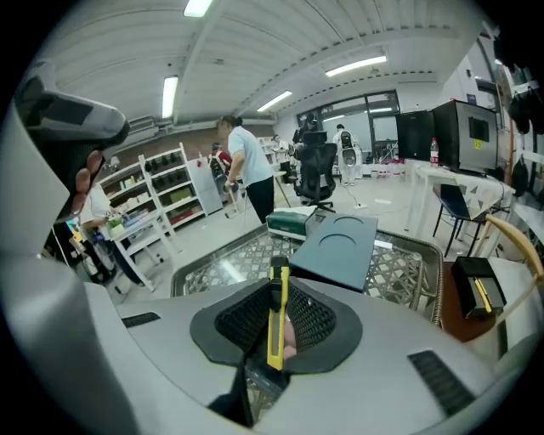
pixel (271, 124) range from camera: 4.8 m
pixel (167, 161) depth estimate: 2.4 m
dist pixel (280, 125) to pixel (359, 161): 3.5 m
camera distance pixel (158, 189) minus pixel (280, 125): -2.4 m
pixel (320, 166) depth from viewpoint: 1.4 m
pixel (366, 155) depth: 3.3 m
